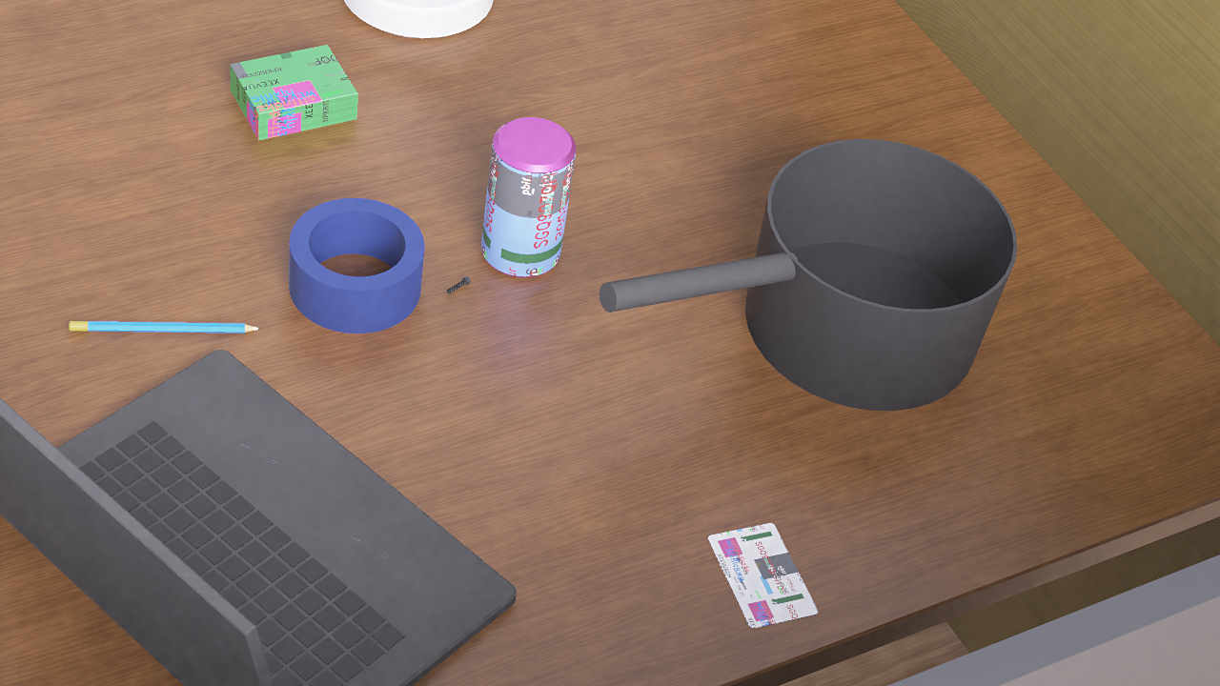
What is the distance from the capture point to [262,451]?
1456 mm

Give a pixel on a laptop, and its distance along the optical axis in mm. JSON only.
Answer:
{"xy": [249, 534], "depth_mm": 1401}

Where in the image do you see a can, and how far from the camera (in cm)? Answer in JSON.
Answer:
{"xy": [527, 196], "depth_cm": 156.6}

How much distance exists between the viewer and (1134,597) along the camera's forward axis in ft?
3.086

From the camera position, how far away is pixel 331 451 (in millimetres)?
1465

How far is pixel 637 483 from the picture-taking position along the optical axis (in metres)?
1.497

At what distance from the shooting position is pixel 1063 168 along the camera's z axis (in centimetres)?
189.0

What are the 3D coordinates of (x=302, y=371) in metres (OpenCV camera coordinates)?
(-0.237, 0.022, 1.532)

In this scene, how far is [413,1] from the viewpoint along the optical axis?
5.962 feet

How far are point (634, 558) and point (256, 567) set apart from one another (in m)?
0.271

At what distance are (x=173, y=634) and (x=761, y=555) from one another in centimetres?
44.2

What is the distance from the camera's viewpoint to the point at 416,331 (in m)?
1.577

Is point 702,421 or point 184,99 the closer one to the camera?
point 702,421

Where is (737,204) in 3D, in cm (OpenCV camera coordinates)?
(11.1, -12.1, 173.3)

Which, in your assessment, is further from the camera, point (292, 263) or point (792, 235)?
point (792, 235)

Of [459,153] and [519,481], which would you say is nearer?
[519,481]

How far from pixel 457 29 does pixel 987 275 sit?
55.1 cm

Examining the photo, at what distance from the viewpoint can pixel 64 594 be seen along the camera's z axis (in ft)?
4.468

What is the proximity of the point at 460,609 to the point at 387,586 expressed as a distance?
0.177ft
